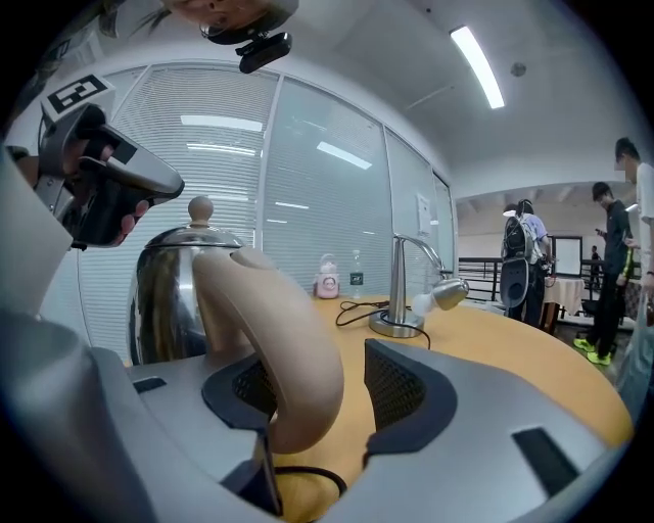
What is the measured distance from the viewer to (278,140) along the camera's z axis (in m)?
0.768

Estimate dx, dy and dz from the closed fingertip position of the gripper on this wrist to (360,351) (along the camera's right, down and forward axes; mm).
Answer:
(66, 115, 155)

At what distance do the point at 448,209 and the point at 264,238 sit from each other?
2.961 meters

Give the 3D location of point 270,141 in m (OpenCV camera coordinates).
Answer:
(-0.344, -0.715, 0.743)

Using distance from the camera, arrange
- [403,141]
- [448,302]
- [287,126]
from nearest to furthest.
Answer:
[448,302]
[287,126]
[403,141]

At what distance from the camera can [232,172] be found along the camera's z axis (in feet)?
2.156

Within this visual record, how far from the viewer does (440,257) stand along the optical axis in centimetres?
197.6

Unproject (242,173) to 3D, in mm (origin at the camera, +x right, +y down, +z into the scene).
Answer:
(-453, -470, 687)

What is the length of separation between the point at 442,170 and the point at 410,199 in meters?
1.637

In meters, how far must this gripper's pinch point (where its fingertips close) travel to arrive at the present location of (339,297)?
0.639

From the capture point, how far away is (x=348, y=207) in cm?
104.5

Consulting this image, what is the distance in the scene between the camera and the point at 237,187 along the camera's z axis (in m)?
0.679

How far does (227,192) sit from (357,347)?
85.3 cm

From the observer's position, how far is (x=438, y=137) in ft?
7.246

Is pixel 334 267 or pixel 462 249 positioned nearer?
pixel 334 267

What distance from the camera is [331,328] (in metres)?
0.372

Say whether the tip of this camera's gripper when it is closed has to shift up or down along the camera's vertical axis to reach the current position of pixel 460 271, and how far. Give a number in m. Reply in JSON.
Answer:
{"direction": "down", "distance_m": 0.142}

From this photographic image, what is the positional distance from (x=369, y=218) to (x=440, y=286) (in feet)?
3.276

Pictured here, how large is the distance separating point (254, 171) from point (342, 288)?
89.2 cm

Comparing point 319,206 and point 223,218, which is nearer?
point 223,218

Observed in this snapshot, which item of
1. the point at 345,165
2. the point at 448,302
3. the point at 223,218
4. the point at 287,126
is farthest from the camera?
the point at 345,165

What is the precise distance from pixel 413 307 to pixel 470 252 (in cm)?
393.9

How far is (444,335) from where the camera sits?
0.945ft

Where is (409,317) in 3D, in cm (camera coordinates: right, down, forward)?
(20.7, 14.2, 35.8)

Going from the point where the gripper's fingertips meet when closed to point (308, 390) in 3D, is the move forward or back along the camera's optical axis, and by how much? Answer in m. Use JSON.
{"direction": "back", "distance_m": 0.051}

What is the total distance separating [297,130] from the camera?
0.825 metres

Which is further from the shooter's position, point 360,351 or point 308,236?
point 308,236
